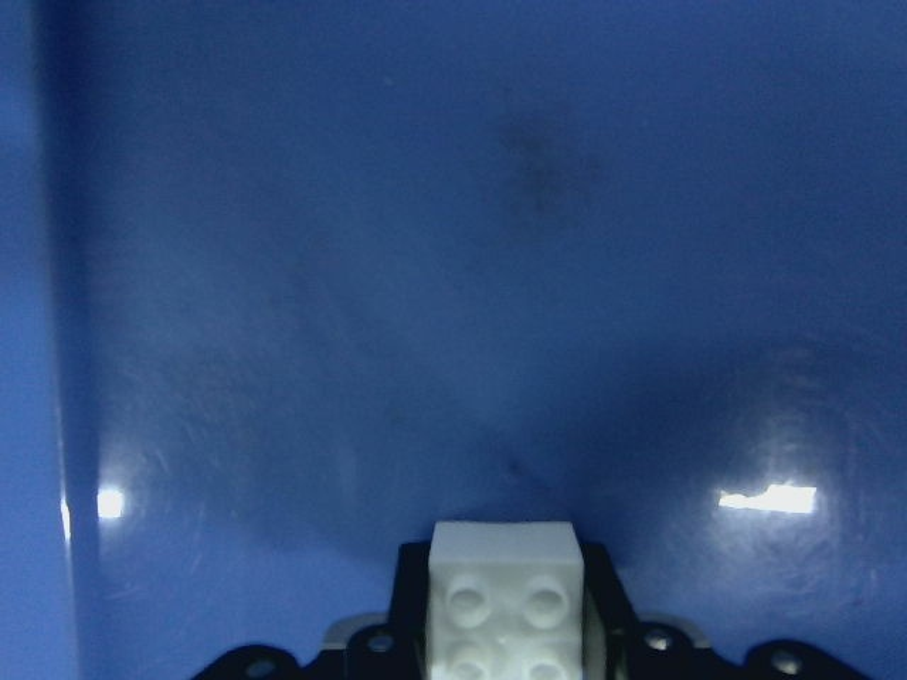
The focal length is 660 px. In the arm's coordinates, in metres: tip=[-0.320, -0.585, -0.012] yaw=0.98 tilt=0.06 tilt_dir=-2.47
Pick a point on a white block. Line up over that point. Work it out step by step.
White block: at (506, 595)
Going straight down, the gripper lands at: (508, 578)
Gap right in the picture ≈ 0.000 m
Gap up in the picture ≈ 0.009 m, after correcting for the viewing angle (in raw pixels, the point is below the landing spot)
Picture right, in the arm's axes = (cos(yaw), sin(yaw)) = (cos(0.98), sin(0.98)) = (0.557, 0.830)
Picture up, in the arm's axes = (-sin(yaw), cos(yaw)) = (-0.830, 0.557)
Move = gap right * picture right + gap up * picture up = 0.000 * (0.557, 0.830) + 0.009 * (-0.830, 0.557) = (-0.007, 0.005) m
Goal = tip + move = (-0.320, -0.585) + (-0.007, 0.005) = (-0.327, -0.580) m
Length of the move = sqrt((-0.007)^2 + 0.005^2) = 0.009 m
Lined up already (within 0.02 m)? 0.009 < 0.02, so yes
